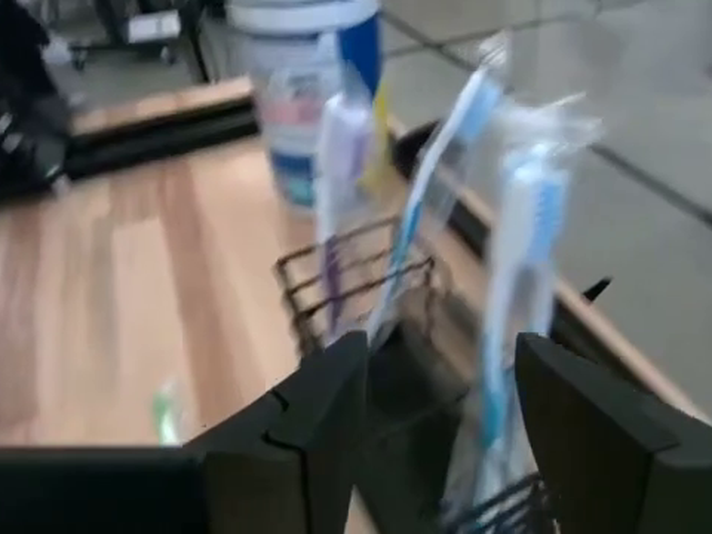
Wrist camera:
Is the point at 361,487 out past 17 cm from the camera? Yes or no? Yes.
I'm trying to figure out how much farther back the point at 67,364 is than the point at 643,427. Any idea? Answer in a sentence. Seen from the camera, the point at 67,364 lies further off than the point at 643,427 by about 28.7 cm.
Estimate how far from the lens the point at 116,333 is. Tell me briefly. The depth of the point at 116,333 is 36.5 cm.
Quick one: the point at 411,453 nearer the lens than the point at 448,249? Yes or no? Yes.
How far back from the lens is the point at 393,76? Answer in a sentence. The estimated depth of the point at 393,76 from the camera is 279.3 cm.
